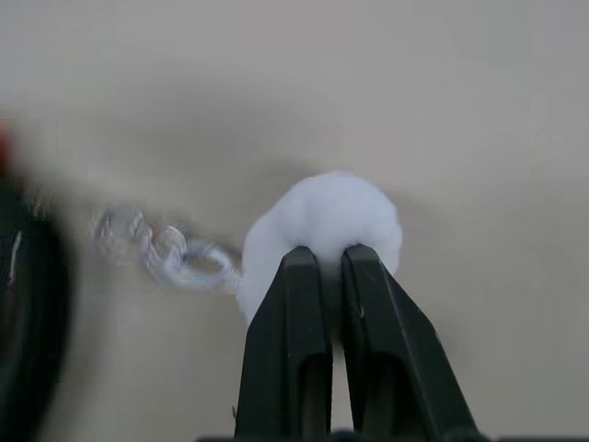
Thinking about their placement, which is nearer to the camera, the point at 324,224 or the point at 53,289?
the point at 324,224

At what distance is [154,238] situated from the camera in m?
0.14

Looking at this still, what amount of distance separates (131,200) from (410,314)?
119 mm

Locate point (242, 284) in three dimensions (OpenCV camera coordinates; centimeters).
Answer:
(-1.6, 2.1, 12.3)

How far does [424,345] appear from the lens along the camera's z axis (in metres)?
0.06

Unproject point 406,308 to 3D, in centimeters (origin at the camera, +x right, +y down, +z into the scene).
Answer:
(2.2, 1.7, 6.9)

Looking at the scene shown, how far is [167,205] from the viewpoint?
5.68 inches

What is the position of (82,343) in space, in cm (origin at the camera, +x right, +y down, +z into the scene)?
(-7.5, 4.5, 13.1)

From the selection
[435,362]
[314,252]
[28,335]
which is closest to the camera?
[435,362]

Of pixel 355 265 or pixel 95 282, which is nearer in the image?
pixel 355 265

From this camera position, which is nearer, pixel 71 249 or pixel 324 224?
pixel 324 224

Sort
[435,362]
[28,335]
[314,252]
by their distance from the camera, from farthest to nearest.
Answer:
[28,335]
[314,252]
[435,362]

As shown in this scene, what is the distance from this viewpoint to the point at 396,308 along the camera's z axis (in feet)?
0.22

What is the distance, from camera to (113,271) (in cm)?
13.7

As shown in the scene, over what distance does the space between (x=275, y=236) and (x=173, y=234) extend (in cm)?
5.8

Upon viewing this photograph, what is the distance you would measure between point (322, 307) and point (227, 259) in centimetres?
7.2

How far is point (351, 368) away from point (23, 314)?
118 millimetres

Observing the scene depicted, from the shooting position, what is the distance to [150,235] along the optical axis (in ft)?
0.46

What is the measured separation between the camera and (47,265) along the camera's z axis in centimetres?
13.2

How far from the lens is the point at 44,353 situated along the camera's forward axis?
125 millimetres

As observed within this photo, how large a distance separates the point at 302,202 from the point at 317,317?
3.7cm

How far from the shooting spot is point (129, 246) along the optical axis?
0.14 m

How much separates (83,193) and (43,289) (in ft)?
0.13
